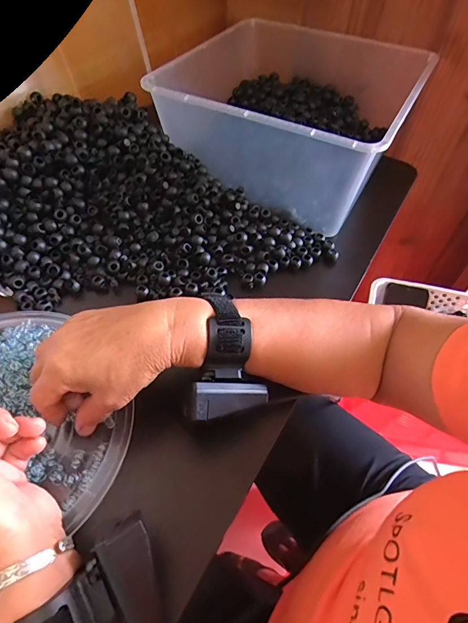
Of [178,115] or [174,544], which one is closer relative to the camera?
[174,544]

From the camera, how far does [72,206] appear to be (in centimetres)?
44.7

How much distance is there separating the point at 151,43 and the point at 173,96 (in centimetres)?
41.2

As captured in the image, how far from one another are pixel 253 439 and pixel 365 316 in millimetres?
165

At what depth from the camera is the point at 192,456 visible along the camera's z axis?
379 millimetres

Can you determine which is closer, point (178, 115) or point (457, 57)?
point (178, 115)

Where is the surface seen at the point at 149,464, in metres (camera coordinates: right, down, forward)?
(-0.083, 0.151, 0.372)

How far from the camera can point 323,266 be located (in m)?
0.47

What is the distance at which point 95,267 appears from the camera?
43.9 cm

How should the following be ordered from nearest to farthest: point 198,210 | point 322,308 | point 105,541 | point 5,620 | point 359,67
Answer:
point 5,620, point 105,541, point 322,308, point 198,210, point 359,67

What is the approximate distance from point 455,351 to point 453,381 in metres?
0.02

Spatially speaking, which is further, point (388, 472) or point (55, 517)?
point (388, 472)

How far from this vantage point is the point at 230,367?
31.2 centimetres

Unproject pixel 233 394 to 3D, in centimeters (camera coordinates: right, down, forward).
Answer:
(-0.1, 6.7, 30.6)

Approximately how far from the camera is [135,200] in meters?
0.46

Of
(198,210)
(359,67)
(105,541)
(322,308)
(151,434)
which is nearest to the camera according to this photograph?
(105,541)

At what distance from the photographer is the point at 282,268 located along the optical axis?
46.0cm

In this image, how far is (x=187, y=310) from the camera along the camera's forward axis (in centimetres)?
30.0

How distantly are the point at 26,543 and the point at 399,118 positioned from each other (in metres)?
0.47

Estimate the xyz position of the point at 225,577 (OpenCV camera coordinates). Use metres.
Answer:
(-0.012, 0.361, 0.511)

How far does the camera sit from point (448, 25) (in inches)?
22.62

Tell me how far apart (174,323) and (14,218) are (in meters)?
0.28

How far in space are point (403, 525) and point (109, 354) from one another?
0.727 ft
